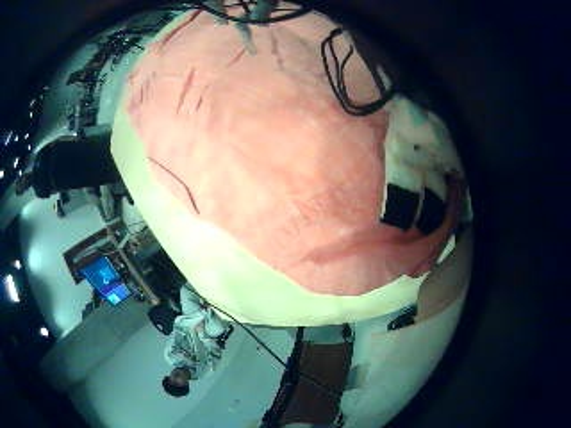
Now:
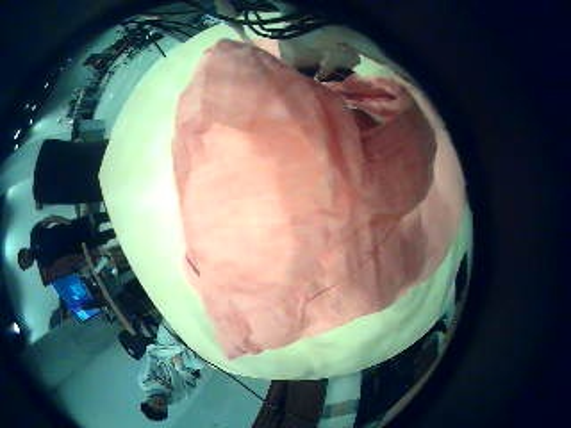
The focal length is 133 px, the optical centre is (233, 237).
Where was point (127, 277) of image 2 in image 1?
[153, 249]
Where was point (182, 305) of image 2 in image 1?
[177, 226]
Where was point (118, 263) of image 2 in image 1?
[146, 248]
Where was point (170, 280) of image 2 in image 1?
[164, 201]
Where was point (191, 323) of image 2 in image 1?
[187, 249]
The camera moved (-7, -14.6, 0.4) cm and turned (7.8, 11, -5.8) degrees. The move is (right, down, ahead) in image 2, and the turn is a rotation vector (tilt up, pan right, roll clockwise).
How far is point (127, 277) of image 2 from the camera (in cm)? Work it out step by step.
Match in image 1: (153, 249)
Lens distortion: too large to triangulate
Estimated depth: about 85.3 cm
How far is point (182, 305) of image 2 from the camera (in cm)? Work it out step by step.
Match in image 1: (177, 226)
Lens distortion: too large to triangulate
Estimated depth: about 25.1 cm
